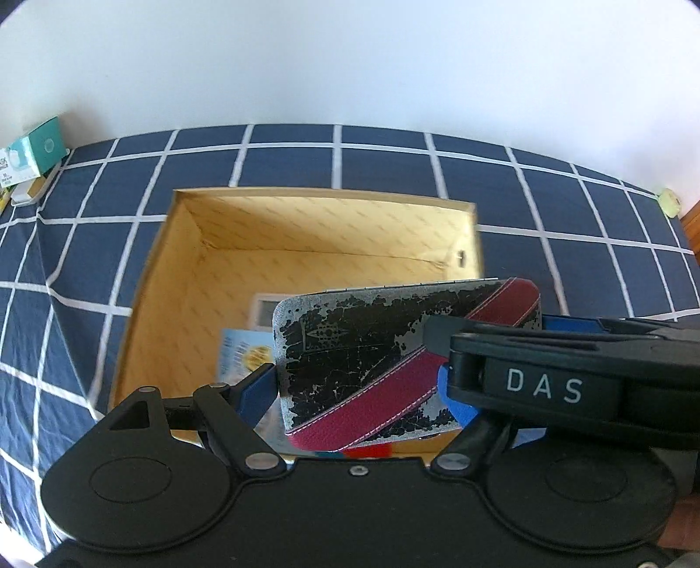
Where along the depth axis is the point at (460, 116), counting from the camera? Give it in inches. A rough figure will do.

18 in.

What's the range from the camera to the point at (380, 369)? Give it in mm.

Roughly 147 mm.

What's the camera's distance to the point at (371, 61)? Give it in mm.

Somewhere near 396 mm.

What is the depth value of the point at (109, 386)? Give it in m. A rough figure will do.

Estimated at 0.31 m.

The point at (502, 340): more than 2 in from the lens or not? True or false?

true

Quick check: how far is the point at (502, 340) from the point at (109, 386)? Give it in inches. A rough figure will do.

Close to 17 in.

